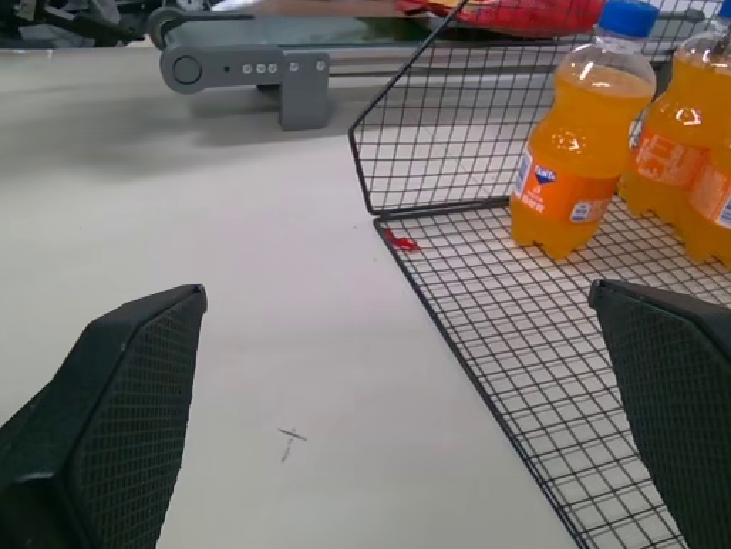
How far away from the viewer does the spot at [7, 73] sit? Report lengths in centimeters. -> 55.0
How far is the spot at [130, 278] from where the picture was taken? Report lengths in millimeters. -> 328
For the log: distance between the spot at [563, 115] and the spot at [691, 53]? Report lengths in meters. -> 0.131
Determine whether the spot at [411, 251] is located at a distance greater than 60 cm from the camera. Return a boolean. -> False
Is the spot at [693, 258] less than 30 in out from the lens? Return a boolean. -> True
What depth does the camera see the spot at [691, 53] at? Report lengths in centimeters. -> 39.9
